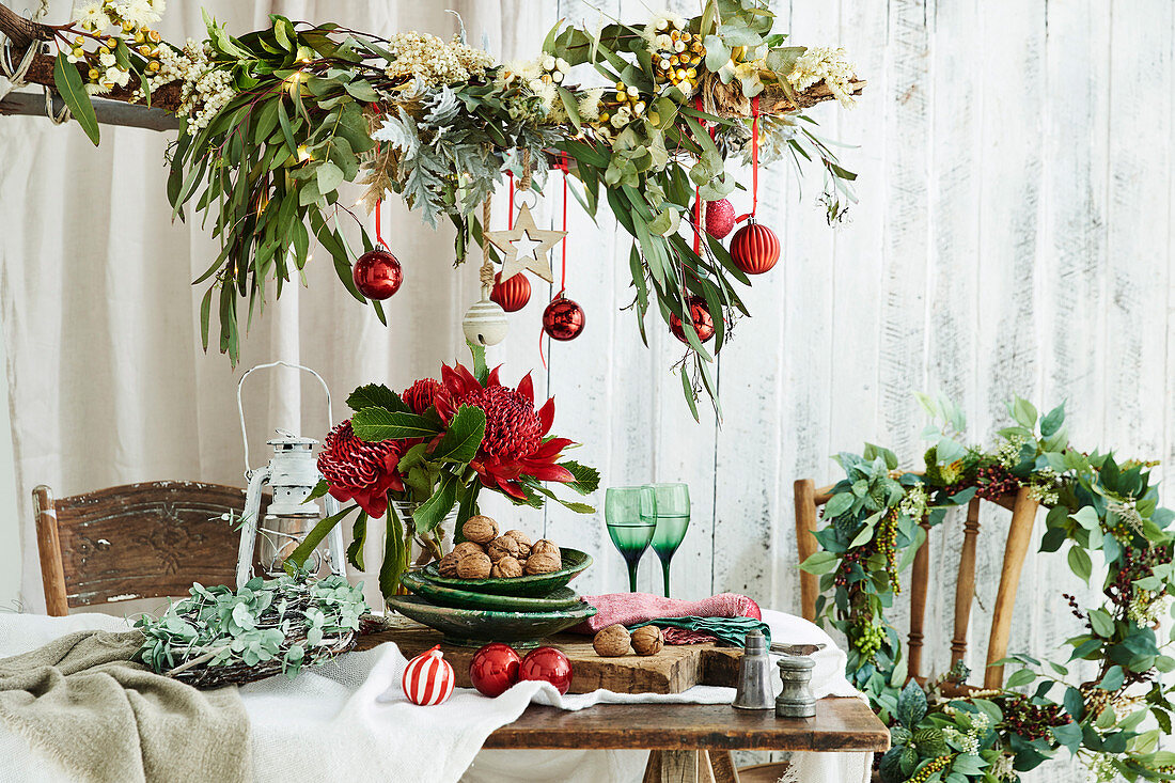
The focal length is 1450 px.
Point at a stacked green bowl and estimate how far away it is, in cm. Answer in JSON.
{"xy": [496, 604], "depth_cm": 204.6}
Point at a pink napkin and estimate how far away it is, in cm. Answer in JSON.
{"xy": [664, 609], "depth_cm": 227.9}
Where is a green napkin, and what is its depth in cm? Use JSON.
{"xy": [715, 627], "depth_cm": 218.0}
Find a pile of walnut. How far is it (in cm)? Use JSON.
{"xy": [498, 553], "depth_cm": 209.3}
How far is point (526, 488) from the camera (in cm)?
220.1
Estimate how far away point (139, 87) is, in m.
2.248
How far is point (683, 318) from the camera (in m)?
2.242
